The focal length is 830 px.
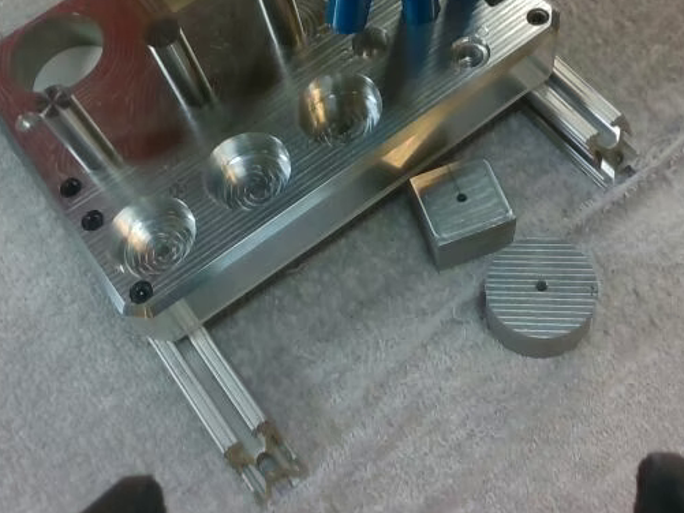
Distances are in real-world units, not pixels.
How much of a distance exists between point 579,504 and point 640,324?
0.09m

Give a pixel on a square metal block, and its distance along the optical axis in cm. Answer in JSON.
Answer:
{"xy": [462, 209], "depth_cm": 39.0}

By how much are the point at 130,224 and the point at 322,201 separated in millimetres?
88

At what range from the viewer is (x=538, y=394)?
376 mm

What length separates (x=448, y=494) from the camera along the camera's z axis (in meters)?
0.36

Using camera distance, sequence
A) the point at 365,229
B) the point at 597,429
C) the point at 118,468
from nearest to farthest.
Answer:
1. the point at 597,429
2. the point at 118,468
3. the point at 365,229

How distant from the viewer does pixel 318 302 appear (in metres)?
0.41

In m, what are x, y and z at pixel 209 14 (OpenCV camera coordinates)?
(-0.067, -0.122, 0.426)

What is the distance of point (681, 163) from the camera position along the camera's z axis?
1.359 feet

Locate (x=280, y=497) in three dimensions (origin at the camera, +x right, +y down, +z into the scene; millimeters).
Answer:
(-28, 108, 375)

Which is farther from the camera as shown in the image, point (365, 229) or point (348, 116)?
point (365, 229)

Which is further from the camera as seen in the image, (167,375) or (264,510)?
(167,375)

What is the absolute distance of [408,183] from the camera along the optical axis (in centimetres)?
40.6

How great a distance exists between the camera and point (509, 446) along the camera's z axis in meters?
0.37

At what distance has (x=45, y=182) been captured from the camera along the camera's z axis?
0.40 m

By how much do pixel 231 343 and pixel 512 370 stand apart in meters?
0.14

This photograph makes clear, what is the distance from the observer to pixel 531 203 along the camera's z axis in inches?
16.47

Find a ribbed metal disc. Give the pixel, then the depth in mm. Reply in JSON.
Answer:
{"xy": [539, 295], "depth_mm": 367}
